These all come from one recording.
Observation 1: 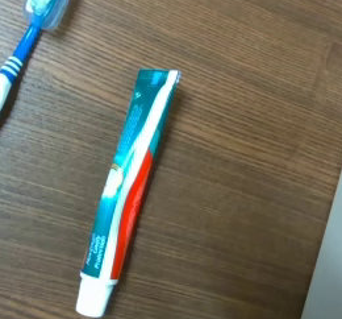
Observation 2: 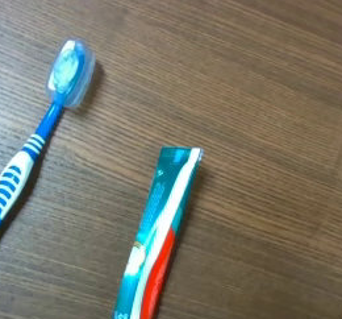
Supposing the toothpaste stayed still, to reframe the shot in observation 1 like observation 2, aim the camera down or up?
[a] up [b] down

a

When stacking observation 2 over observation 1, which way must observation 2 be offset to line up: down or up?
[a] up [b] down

a

